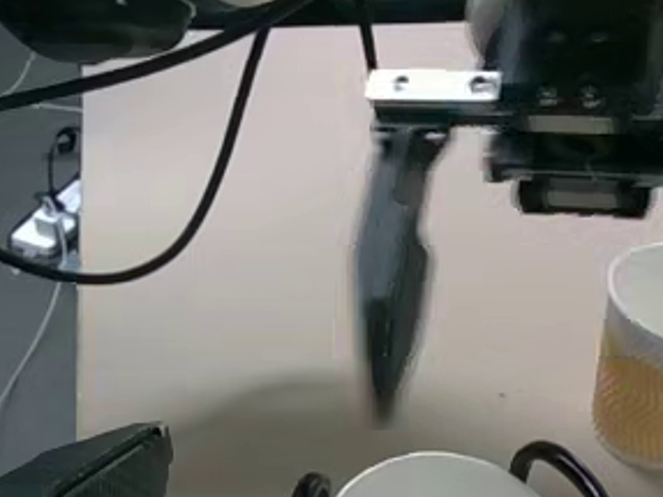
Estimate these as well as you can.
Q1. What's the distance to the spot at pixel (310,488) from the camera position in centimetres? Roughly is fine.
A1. Approx. 24 centimetres

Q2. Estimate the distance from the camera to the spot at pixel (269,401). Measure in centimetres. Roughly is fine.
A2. Approx. 44 centimetres

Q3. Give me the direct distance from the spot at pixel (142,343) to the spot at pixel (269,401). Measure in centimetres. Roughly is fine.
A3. Approx. 8 centimetres

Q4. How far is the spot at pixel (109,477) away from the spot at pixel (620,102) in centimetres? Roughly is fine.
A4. Approx. 16 centimetres

